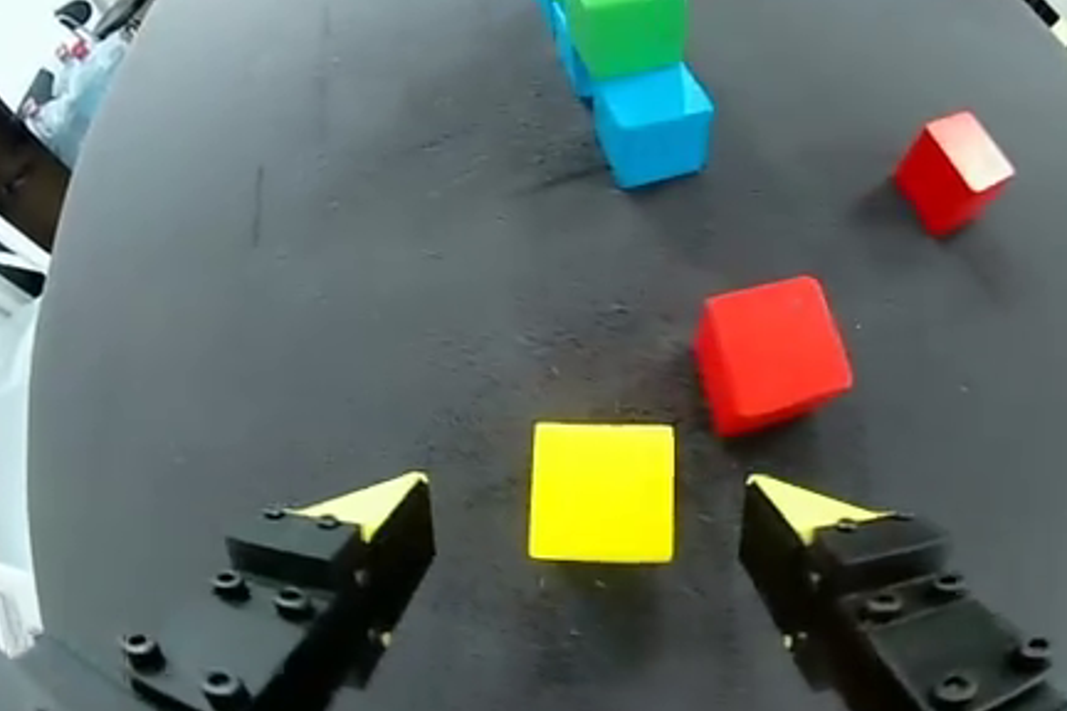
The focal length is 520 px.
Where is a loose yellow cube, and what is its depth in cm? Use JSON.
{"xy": [598, 490], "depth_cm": 10.6}
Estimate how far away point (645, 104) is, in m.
0.149
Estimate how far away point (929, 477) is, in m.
0.125
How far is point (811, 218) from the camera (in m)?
0.165
